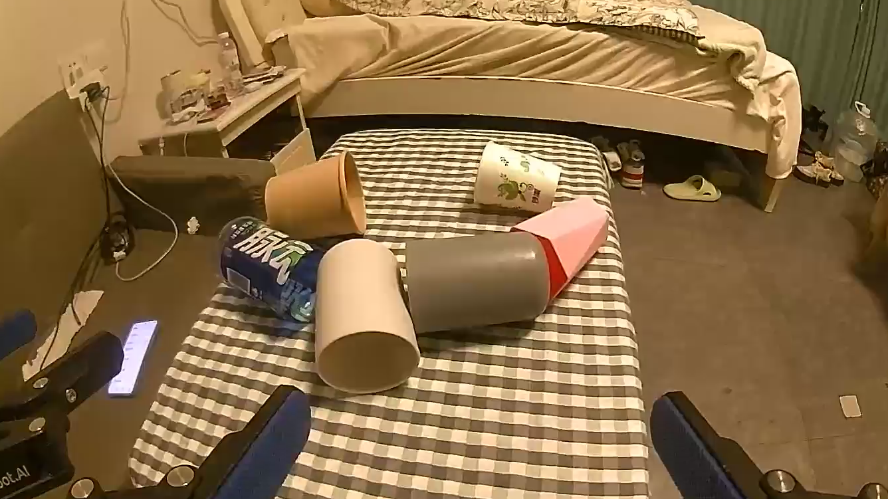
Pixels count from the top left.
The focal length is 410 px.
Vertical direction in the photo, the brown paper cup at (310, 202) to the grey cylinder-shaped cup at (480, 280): down.
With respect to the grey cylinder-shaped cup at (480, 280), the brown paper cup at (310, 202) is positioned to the left in the frame.
